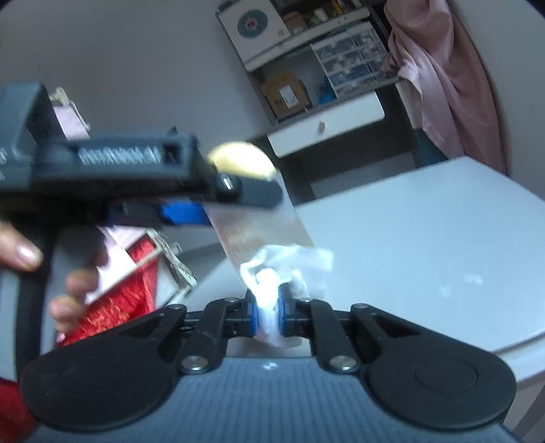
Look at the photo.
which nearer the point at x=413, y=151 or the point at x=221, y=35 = the point at x=413, y=151
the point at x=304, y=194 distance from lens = 219 centimeters
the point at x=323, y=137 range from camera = 145 centimeters
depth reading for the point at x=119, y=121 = 272 centimeters
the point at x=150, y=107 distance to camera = 252 centimeters
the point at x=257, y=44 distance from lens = 182 centimeters
